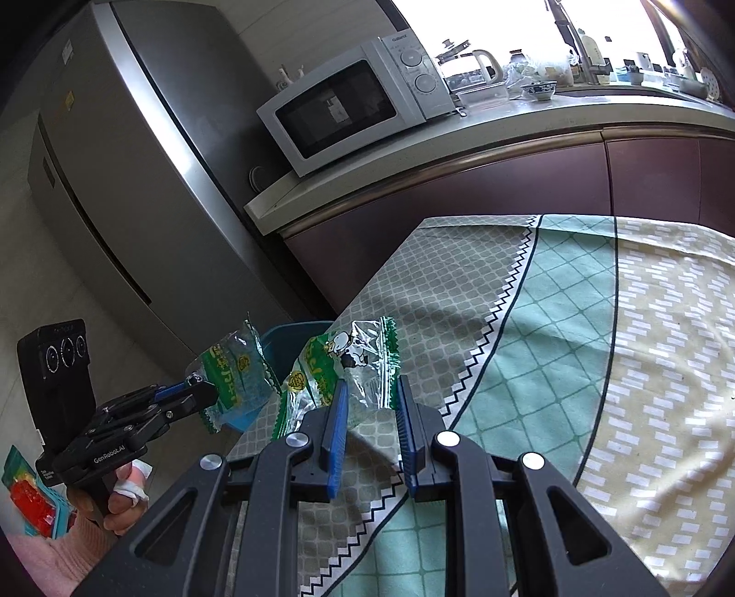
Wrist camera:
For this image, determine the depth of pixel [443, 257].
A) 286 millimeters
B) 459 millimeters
A) 286 millimeters

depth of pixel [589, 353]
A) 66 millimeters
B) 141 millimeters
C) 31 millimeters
B) 141 millimeters

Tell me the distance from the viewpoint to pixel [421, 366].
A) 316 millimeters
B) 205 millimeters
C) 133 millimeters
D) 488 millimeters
B) 205 millimeters

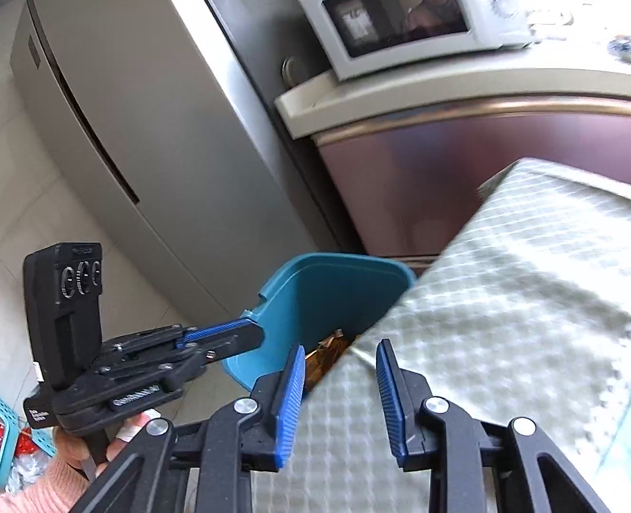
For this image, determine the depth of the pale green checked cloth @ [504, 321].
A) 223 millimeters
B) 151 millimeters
B) 151 millimeters

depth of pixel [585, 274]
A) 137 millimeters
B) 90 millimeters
A) 137 millimeters

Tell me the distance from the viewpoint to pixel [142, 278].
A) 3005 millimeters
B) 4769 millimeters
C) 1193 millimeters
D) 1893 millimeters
C) 1193 millimeters

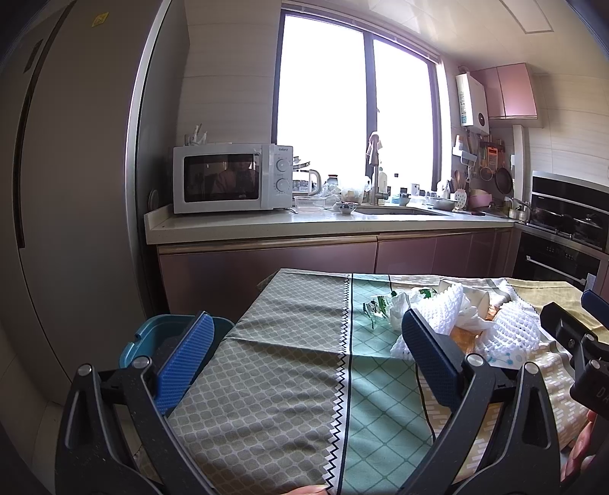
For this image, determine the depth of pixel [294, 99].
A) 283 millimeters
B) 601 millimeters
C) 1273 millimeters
C) 1273 millimeters

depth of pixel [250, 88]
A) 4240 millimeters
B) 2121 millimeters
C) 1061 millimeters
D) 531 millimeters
C) 1061 millimeters

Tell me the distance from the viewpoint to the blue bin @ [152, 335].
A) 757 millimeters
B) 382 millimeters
B) 382 millimeters

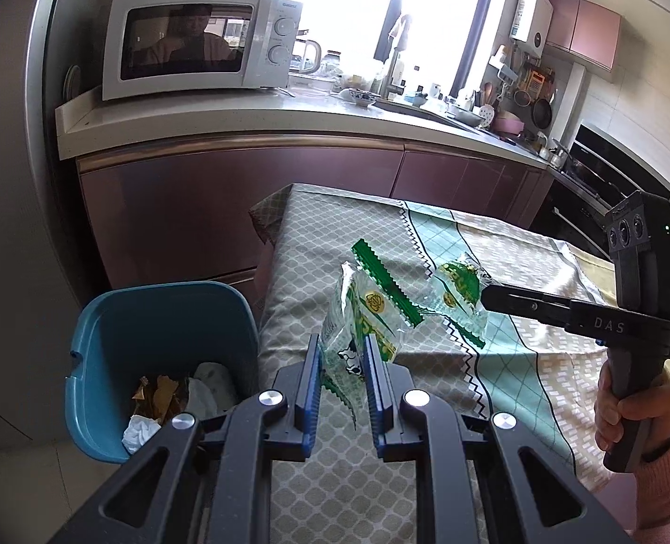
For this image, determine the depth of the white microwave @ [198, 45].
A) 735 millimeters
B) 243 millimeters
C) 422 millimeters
C) 422 millimeters

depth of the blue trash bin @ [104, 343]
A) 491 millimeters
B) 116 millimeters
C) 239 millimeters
C) 239 millimeters

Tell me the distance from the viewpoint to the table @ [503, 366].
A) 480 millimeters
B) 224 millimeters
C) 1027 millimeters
B) 224 millimeters

